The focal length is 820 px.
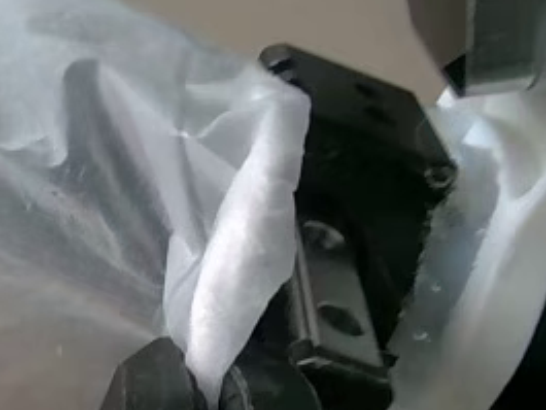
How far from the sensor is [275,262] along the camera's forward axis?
10.0cm

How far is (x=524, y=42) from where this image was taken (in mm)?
114

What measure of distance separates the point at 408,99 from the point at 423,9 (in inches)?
0.57

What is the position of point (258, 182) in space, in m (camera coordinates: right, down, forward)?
(-0.002, -0.003, 0.107)

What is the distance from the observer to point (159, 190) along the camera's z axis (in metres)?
0.119

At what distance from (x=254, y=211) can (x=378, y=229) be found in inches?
1.08

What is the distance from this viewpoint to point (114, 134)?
11.7 centimetres

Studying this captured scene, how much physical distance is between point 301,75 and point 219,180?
21 millimetres

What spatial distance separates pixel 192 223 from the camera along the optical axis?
0.374 feet

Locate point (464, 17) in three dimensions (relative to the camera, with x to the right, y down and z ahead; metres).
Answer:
(0.024, -0.024, 0.114)

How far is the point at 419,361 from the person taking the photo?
13.1 cm

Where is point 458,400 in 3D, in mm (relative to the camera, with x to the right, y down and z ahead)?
(28, 31, 131)

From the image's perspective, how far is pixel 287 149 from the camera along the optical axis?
112mm

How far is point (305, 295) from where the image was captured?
3.99 inches

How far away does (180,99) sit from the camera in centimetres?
11.8

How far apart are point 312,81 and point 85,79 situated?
3.3cm
